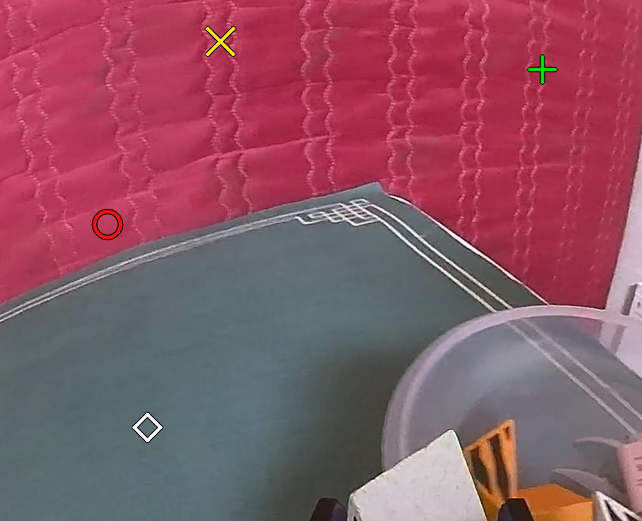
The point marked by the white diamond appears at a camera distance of 26 centimetres.
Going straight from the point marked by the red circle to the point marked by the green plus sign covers 57 centimetres.
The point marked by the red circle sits 47 centimetres from the camera.
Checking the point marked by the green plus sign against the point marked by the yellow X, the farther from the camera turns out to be the point marked by the green plus sign.
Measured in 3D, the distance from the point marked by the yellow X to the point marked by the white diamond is 37 centimetres.
